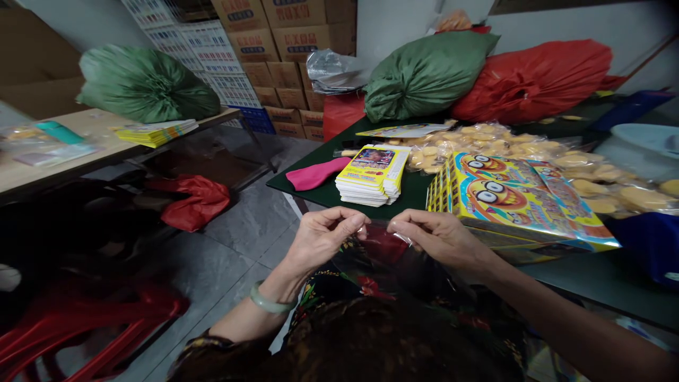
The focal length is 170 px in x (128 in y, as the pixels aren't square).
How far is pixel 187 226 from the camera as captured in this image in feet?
3.88

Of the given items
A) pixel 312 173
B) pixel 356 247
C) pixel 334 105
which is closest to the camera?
pixel 312 173

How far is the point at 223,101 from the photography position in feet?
7.08

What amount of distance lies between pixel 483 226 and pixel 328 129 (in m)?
1.53

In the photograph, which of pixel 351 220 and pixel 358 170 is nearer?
pixel 351 220

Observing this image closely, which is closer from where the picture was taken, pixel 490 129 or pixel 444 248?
pixel 444 248

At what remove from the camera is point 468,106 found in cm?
67.1

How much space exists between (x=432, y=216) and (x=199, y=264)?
152.8 cm

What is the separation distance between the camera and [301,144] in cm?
186.7

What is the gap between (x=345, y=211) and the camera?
200 millimetres

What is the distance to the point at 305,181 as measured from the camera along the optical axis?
464mm

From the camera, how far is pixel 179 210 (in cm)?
122.0

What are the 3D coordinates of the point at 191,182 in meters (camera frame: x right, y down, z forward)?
(-1.038, -0.061, 1.189)

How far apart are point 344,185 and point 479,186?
23.0 cm

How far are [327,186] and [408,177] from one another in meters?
0.24

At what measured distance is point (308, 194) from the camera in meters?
0.46

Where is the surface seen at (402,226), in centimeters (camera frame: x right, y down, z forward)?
(7.3, 5.7, 19.0)

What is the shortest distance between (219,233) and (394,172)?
1.44 m

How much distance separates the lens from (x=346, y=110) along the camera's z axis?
1.30m

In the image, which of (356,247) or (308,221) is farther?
(356,247)

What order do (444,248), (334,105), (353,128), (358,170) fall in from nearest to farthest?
1. (444,248)
2. (358,170)
3. (353,128)
4. (334,105)

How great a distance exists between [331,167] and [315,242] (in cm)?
37.5

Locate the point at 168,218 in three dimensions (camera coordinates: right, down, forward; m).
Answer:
(-1.209, 0.282, 1.192)
